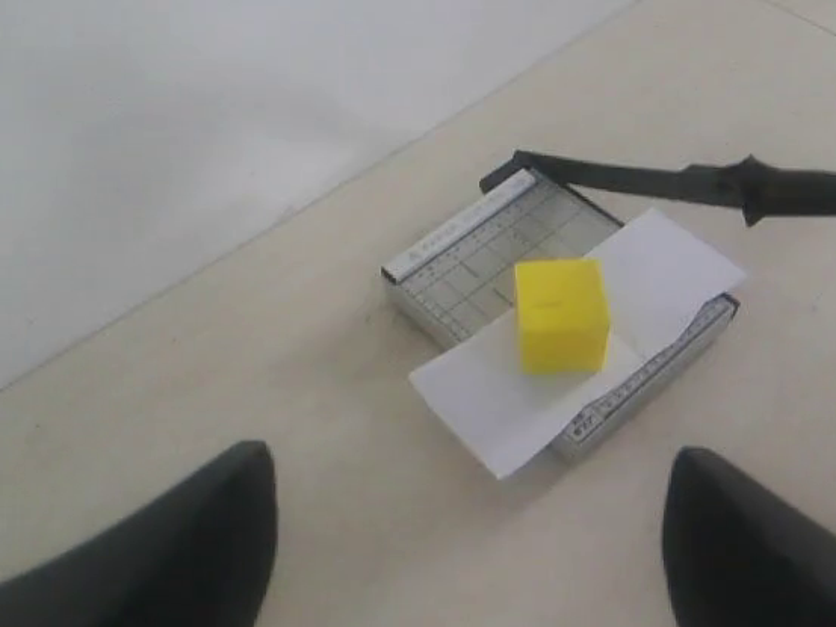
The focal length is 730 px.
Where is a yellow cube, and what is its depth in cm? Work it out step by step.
Pixel: (563, 305)
Edge pixels: (560, 260), (565, 370)
Size in pixels = √((565 - 560)² + (370 - 260)²) = 110 px
Real size ≈ 8.2 cm
Distance from the camera = focal length · real size / size in pixels = 730 · 8.2 / 110 = 54.4 cm
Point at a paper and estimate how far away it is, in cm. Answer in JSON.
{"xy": [659, 272], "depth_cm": 59.2}
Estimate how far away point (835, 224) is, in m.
0.66
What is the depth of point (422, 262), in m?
0.61
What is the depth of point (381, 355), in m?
0.61
